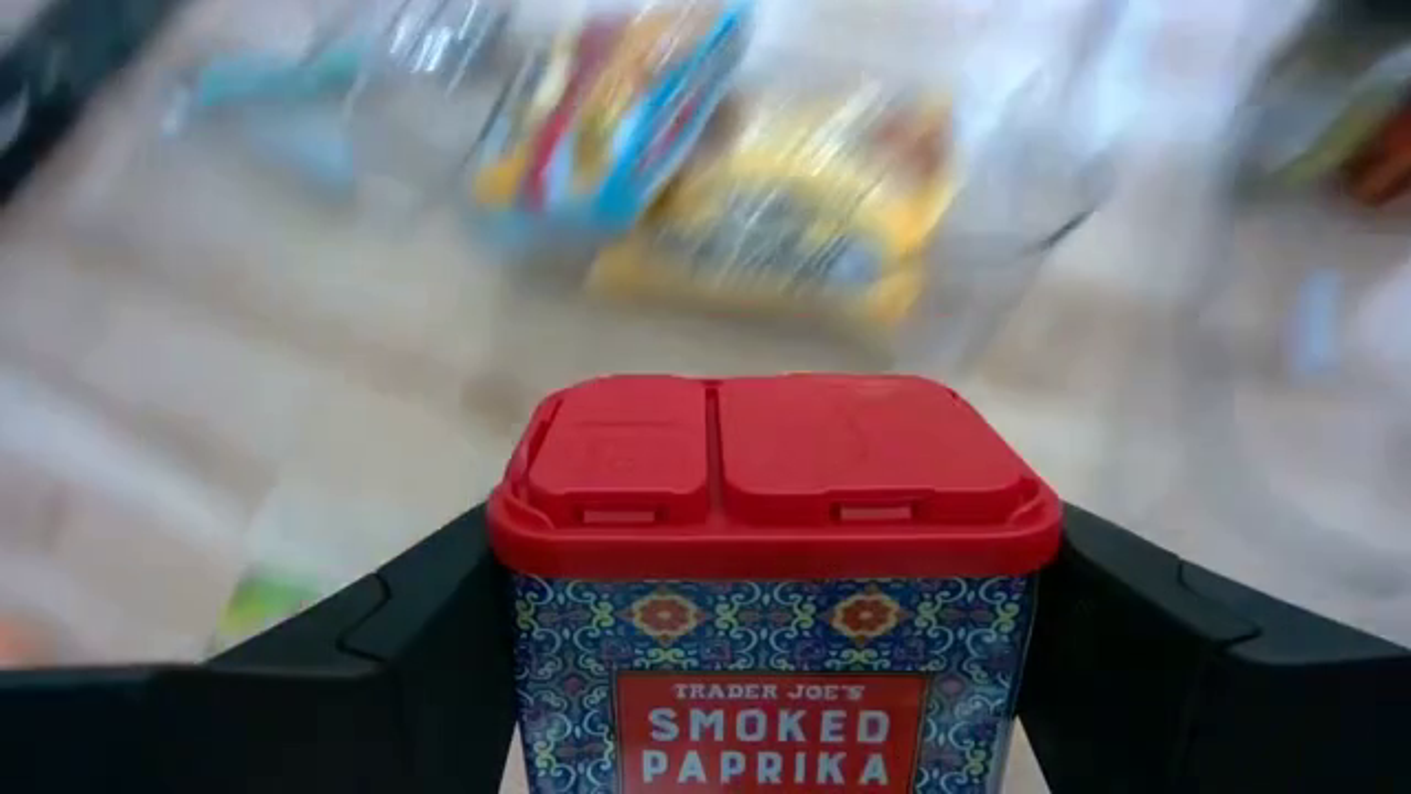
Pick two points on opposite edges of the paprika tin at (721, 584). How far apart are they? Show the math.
Physical size ≈ 5.6 cm
Edges: (516, 584), (1035, 584)
Size in the image = 1035 − 516 = 519 px
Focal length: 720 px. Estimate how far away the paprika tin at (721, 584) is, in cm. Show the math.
Distance = focal length × physical size ÷ size in the image = 720 × 5.6 ÷ 519 = 7.8 cm
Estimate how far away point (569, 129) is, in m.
0.294
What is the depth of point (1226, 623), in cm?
6.5
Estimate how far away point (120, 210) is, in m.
0.411
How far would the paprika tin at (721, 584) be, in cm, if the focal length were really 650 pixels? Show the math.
Distance = focal length × physical size ÷ size in the image = 650 × 5.6 ÷ 519 = 7.0 cm
